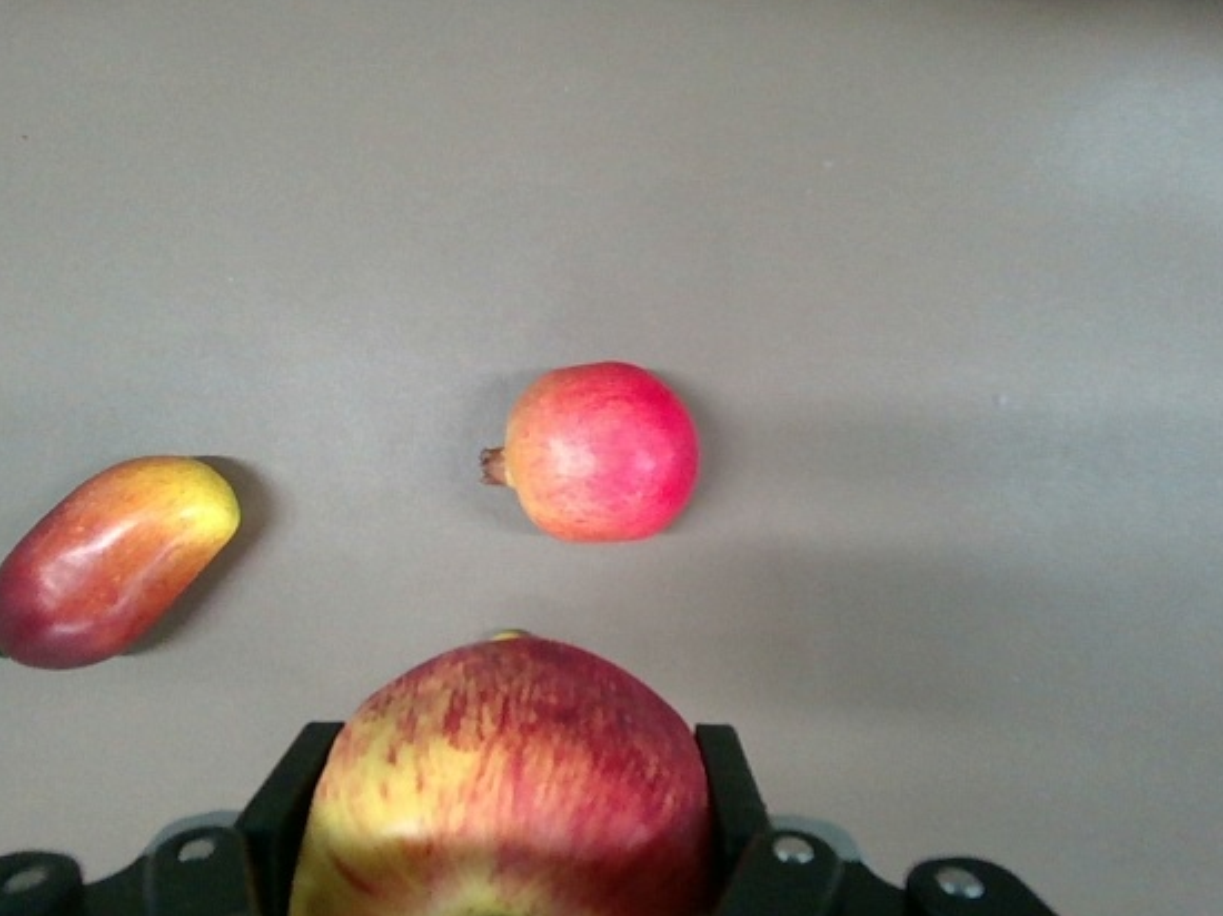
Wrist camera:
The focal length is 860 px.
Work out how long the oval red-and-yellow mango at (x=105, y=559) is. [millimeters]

Approximately 112 mm

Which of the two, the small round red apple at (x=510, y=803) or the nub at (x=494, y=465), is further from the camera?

The nub

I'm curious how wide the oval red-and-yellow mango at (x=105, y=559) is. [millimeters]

Approximately 62 mm

